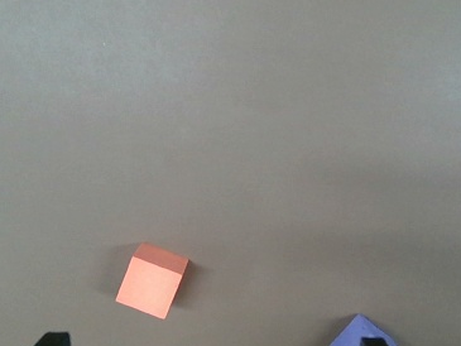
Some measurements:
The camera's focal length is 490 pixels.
[request] Can I get the width of the loose orange cube near (x=153, y=282)? Reply in plain English.
[reply] 64 millimetres or so.
[request] Report the depth value at the loose orange cube near (x=153, y=282). Reply in plain English.
[reply] Depth: 567 millimetres.
[request] What's the distance from my viewpoint to the loose purple cube near (x=349, y=344)? Reply in plain English.
[reply] Its depth is about 600 millimetres.
